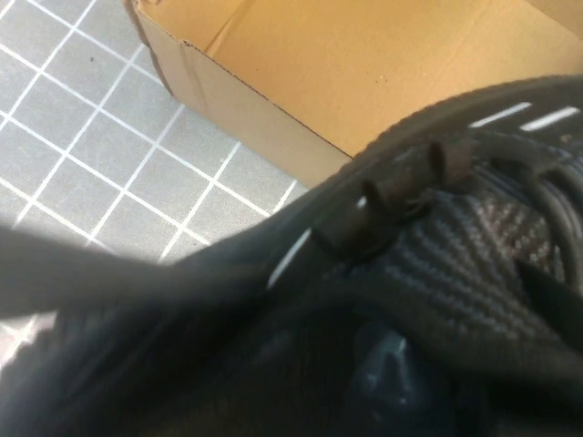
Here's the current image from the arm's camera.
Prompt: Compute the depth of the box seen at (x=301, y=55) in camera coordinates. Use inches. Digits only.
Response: 15.2

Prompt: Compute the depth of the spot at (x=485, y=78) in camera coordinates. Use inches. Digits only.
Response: 15.3

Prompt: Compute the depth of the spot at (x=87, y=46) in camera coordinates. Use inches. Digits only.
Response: 15.6

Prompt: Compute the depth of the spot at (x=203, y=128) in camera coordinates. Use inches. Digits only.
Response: 15.4

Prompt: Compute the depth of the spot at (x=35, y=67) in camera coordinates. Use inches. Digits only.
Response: 15.5

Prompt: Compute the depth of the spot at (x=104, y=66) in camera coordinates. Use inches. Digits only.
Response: 15.5

